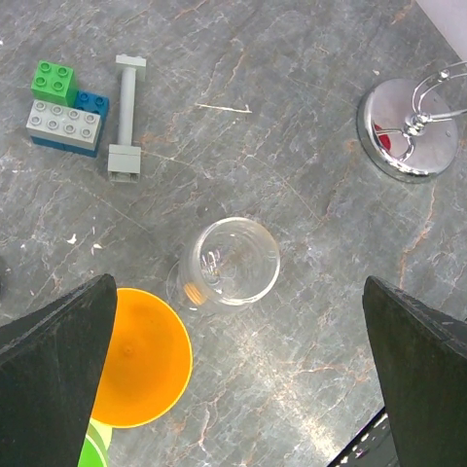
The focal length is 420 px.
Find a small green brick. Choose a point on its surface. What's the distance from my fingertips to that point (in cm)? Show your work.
Where the fingertips would meet: at (241, 287), depth: about 14.9 cm
Small green brick: at (55, 82), depth: about 39.8 cm
Ahead = object depth - fingertip depth = 39.8 - 14.9 = 24.9 cm
Right of the fingertips: about -18.0 cm
Down from the fingertips: about -16.4 cm
Distance = sqrt(ahead^2 + right^2 + down^2) = sqrt(24.9^2 + (-18.0)^2 + (-16.4)^2) = 34.8 cm
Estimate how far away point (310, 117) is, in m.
0.54
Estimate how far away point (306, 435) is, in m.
0.45
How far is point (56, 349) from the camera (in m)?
0.10
